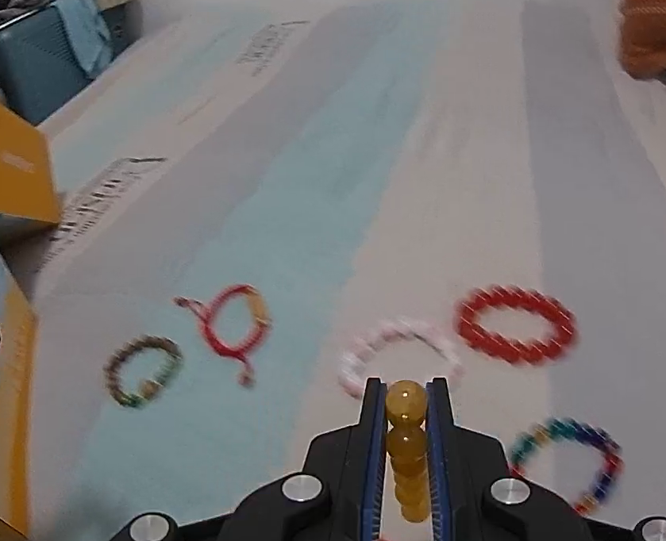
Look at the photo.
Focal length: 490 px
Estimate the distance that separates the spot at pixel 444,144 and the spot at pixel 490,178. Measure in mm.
95 mm
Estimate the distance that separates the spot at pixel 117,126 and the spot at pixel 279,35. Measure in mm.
420 mm
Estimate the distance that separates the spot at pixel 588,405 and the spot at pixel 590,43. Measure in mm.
800 mm
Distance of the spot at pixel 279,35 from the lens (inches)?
39 in
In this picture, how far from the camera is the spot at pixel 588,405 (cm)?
26 cm
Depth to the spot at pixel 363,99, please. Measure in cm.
69 cm
